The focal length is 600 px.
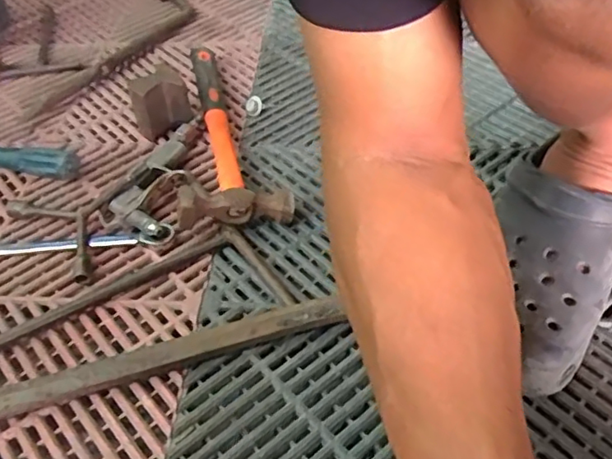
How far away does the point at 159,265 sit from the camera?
0.497 meters

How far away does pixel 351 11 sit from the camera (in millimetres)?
237

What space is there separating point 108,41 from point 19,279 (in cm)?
38.9

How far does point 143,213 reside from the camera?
0.515 meters

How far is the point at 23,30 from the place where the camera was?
0.816 m

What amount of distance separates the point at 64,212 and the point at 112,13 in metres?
0.402

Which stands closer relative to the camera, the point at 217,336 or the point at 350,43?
the point at 350,43

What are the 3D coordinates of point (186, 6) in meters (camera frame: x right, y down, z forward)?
(-0.155, -0.287, 0.792)

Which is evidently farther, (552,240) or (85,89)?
(85,89)

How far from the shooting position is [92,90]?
689mm

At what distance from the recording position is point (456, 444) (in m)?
0.243

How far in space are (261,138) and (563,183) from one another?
12.01 inches

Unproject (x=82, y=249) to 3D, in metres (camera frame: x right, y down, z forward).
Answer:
(-0.189, 0.018, 0.507)

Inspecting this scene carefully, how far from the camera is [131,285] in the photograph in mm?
485

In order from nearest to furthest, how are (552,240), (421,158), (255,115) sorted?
1. (421,158)
2. (552,240)
3. (255,115)

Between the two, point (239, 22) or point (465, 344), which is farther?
point (239, 22)

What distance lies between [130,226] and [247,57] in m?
0.308

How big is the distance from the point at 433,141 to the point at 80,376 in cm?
28.7

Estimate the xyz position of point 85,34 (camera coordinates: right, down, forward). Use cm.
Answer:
(-28.9, -25.4, 79.7)

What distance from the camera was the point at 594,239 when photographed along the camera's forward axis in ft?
1.384

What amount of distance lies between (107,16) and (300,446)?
0.678 m

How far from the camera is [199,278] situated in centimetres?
49.2

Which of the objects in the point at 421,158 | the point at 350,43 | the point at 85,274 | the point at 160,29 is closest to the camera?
the point at 350,43
